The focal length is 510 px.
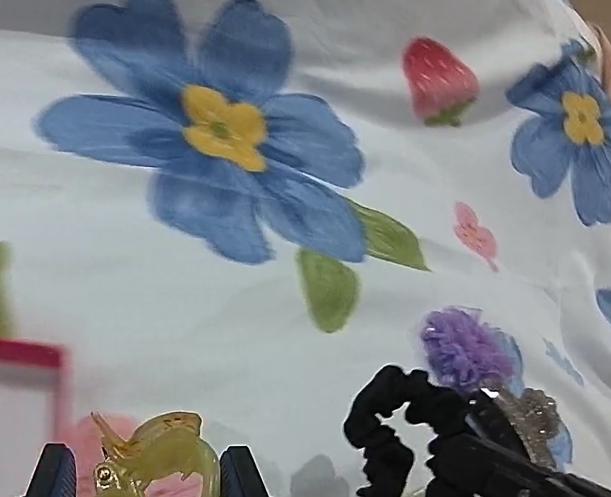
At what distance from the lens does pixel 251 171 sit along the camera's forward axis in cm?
39.5

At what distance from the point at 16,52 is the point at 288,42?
24.1cm

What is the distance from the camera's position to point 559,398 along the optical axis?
44.7cm

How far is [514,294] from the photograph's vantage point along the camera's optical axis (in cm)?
54.8

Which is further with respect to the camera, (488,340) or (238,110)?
(238,110)

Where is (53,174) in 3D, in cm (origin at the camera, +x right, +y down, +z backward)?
(-14.5, -4.8, -27.7)

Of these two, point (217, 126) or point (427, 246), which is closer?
point (217, 126)

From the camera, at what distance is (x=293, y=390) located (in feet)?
0.884

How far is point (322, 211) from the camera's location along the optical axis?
16.05 inches

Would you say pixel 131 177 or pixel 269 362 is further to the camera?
pixel 131 177

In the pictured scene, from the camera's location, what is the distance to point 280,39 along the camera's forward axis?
1.475ft

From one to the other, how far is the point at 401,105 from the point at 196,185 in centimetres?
28.9

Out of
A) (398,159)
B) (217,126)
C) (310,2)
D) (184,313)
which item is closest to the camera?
(184,313)

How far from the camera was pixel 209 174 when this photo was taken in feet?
1.177

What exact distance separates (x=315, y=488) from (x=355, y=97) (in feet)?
1.272

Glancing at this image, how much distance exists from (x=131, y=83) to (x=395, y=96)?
0.933 feet

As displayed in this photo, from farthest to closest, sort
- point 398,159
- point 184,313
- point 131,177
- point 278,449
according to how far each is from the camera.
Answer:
point 398,159 → point 131,177 → point 184,313 → point 278,449

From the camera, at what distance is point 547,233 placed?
0.620 meters

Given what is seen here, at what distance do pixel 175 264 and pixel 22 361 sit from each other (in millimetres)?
112

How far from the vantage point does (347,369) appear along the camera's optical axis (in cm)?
30.5

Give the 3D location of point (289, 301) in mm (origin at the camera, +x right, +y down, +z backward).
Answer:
(-10, 32, -311)

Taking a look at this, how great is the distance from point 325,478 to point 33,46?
1.121 ft

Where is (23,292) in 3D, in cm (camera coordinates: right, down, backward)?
(-13.2, 1.9, -21.7)
